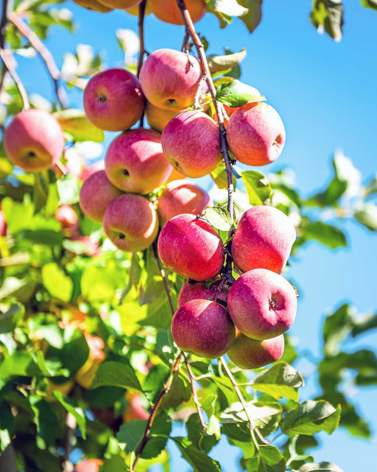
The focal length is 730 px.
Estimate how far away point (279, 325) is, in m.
0.690
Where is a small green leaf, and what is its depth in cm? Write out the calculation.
Location: (237, 94)
Edge pixels: (216, 92), (264, 97)
Apparent span = √((264 - 216)² + (97 - 92)²) = 48 px
Physical span ≈ 5.2 cm
Depth = focal length × physical span / apparent span = 730 × 5.2 / 48 = 79.1 cm
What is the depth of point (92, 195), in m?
0.941
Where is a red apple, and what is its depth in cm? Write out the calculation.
Location: (262, 304)
Edge pixels: (240, 276), (283, 332)
Apparent span = √((283 - 240)² + (332 - 276)²) = 71 px
Physical span ≈ 6.6 cm
Depth = focal length × physical span / apparent span = 730 × 6.6 / 71 = 67.9 cm
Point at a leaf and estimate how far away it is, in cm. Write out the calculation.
Location: (311, 418)
Edge pixels: (280, 424), (339, 413)
Apparent span = √((339 - 280)² + (424 - 413)²) = 60 px
Physical span ≈ 6.7 cm
Depth = focal length × physical span / apparent span = 730 × 6.7 / 60 = 81.5 cm
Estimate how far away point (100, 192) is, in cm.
93.9
